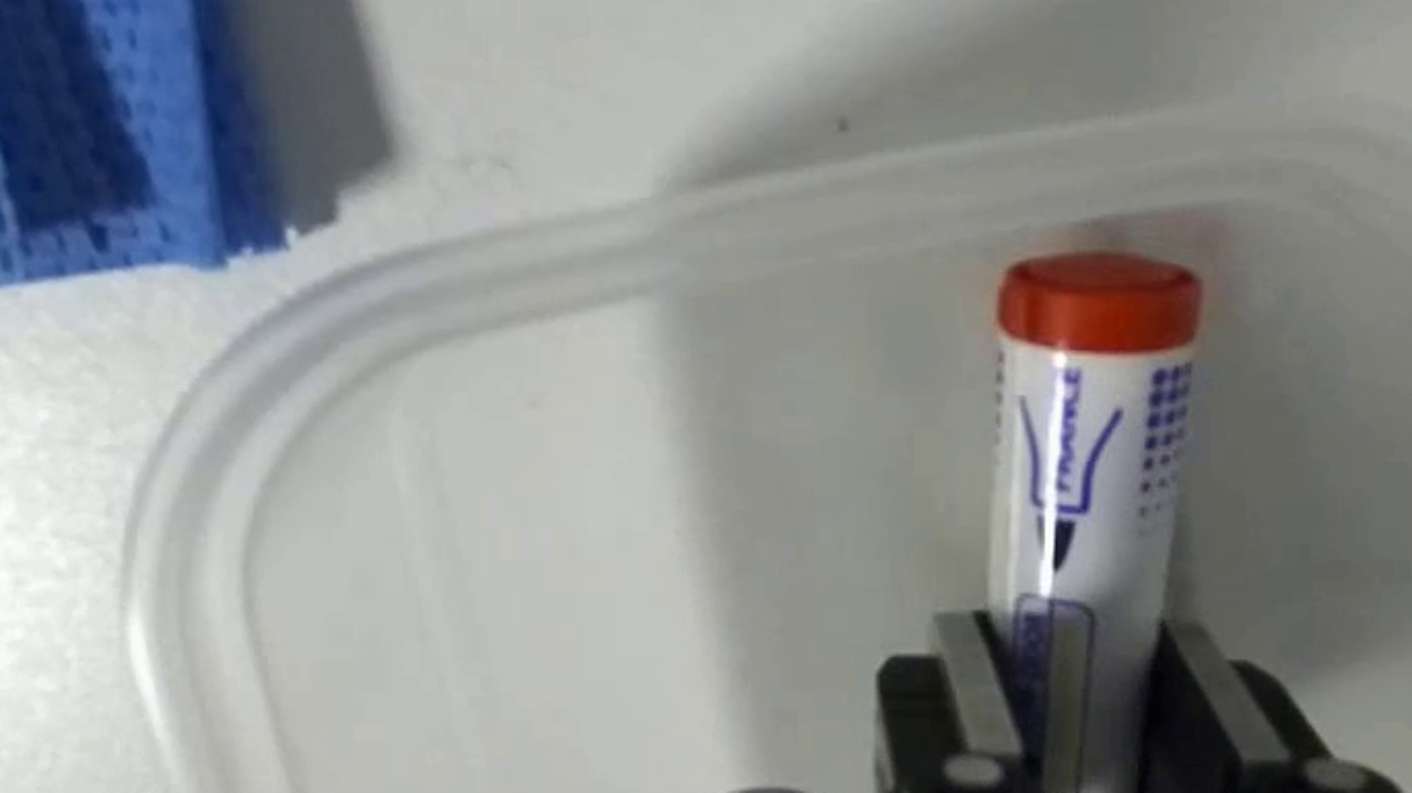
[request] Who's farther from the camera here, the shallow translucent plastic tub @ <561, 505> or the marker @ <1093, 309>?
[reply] the shallow translucent plastic tub
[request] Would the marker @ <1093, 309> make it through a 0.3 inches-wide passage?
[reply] no
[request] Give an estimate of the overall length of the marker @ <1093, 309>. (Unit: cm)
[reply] 5.7 centimetres
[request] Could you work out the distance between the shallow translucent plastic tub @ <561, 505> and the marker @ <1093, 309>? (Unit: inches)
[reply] 3.0 inches
